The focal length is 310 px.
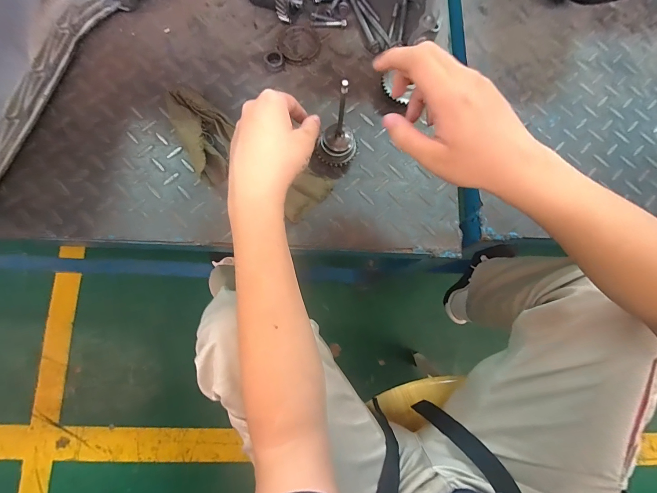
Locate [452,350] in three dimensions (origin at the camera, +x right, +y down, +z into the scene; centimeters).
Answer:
(35.9, 30.1, 89.7)

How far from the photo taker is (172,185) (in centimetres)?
40.7

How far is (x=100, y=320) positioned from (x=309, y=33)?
1048mm

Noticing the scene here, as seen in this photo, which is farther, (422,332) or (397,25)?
(422,332)

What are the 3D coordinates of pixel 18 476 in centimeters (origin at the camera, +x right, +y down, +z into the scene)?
(-96.3, 71.6, 93.2)

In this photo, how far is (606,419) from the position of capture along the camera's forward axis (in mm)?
385

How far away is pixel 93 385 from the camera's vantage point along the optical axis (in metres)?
0.980

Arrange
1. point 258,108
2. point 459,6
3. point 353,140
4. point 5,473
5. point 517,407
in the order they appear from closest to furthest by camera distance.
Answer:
point 258,108
point 353,140
point 517,407
point 459,6
point 5,473

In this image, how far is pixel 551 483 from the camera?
40.7 centimetres

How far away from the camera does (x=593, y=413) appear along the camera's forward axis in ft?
1.270

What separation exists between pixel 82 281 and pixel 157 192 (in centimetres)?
83.0

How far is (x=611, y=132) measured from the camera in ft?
1.475

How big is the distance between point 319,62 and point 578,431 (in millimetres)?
602

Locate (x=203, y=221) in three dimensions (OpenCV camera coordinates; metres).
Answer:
(-0.162, -0.032, 0.396)

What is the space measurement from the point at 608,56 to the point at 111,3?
0.737 metres

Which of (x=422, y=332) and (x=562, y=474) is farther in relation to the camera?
(x=422, y=332)

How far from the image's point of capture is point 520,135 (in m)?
0.251

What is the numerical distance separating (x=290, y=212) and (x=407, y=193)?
0.517 ft

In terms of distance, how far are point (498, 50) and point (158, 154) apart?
1.674 ft

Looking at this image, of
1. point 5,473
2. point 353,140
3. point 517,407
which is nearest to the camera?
point 353,140

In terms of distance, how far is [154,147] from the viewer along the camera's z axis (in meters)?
0.420

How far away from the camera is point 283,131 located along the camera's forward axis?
0.919 feet

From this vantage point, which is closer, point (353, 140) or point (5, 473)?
point (353, 140)
